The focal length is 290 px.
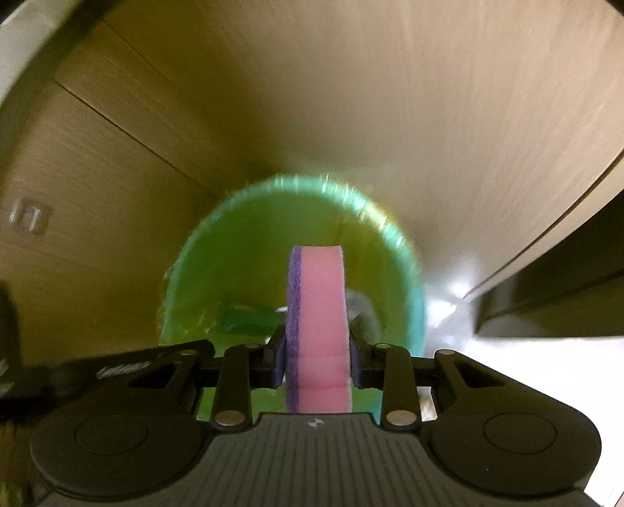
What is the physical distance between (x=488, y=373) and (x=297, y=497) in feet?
0.208

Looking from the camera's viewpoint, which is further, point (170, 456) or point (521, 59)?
point (521, 59)

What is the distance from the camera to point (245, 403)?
62 millimetres

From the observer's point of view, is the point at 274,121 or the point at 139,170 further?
the point at 139,170

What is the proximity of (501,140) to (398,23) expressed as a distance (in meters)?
0.093

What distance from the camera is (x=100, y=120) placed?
20.3 cm

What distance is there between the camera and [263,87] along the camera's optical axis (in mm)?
184

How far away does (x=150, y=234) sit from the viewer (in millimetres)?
317

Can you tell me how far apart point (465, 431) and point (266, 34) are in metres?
0.196

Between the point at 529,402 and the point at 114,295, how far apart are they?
1.264ft

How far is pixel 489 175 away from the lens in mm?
176

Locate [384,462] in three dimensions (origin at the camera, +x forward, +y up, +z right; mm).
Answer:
(43, -36, 12)

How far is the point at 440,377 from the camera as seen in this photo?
0.075m

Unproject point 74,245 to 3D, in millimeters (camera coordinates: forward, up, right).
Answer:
(228, 18, -254)

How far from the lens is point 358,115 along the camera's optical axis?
182mm

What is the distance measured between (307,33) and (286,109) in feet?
0.276

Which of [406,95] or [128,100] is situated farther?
[128,100]

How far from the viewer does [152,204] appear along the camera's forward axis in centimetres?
30.4

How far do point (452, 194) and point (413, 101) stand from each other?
10.1 cm

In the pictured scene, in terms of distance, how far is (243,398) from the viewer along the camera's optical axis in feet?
0.210

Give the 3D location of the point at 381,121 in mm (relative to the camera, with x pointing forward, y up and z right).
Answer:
(177, 95, 44)

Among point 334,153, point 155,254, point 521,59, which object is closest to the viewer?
point 521,59

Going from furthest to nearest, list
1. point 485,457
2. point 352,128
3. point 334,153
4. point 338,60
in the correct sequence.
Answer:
point 334,153, point 352,128, point 338,60, point 485,457
